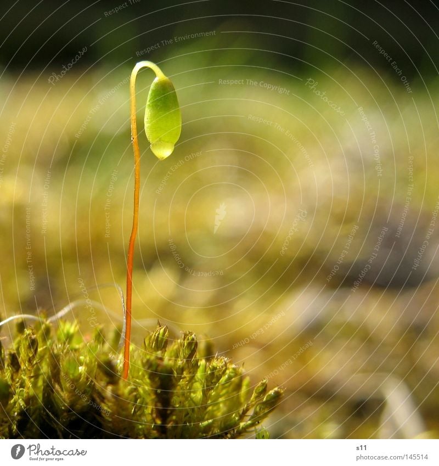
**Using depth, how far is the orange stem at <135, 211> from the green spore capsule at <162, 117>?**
0.4 cm

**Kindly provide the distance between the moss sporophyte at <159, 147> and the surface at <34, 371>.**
1.1 cm

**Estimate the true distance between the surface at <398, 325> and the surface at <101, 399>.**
2.1 cm

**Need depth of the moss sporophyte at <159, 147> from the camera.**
2.9 cm

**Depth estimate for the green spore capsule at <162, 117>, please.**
2.9 cm

